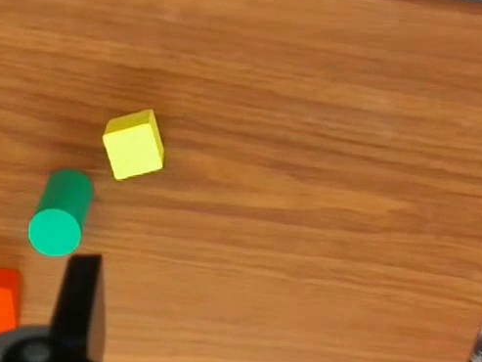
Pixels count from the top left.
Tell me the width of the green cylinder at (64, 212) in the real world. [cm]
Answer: 2.7 centimeters.
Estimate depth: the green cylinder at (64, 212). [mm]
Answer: 394 millimeters.
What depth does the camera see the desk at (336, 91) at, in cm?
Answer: 42.7 centimeters.
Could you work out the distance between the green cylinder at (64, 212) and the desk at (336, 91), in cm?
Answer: 17.6 centimeters.
